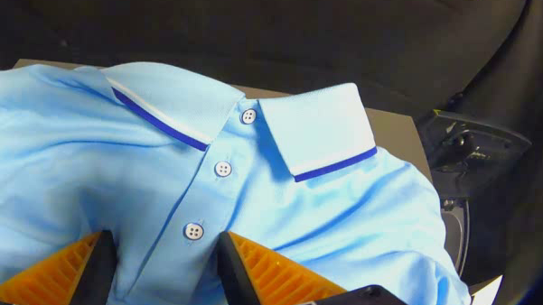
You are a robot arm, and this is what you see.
**Which is nearest the camera out of the surface at (15, 30) and the light blue polo shirt at (32, 173)?**
The light blue polo shirt at (32, 173).

**Tell me how far into the scene the surface at (103, 283) sits, measured from the camera.**
~3.7 inches.

**Q: distance between the surface at (67, 167) and the light blue polo shirt at (32, 173)?**
~0.8 inches.

**Estimate how far from the lens the surface at (79, 52) is.**
~22.8 inches.

